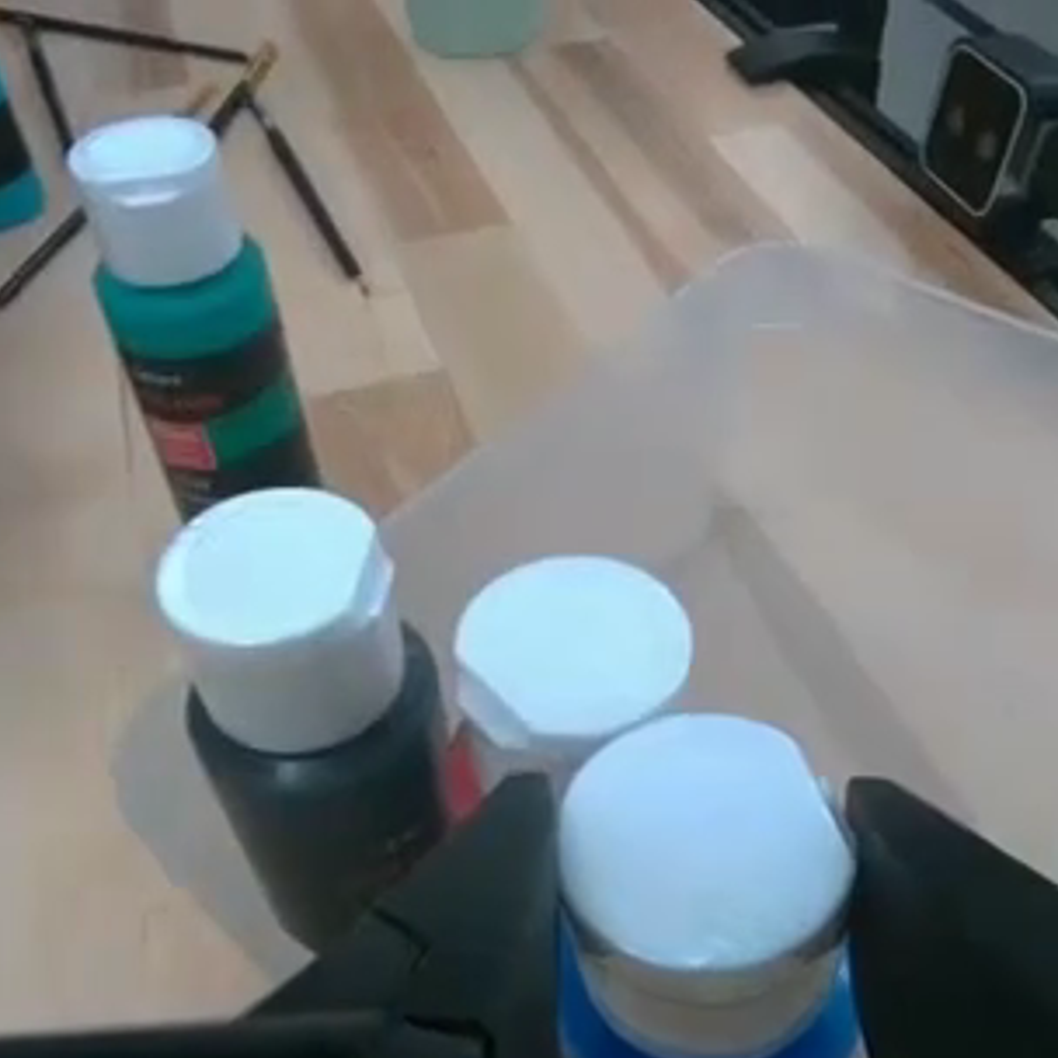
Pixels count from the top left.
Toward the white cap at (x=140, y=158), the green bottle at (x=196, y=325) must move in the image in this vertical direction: up.
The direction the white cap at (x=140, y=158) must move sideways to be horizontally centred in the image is right.
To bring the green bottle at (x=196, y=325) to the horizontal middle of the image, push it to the right.
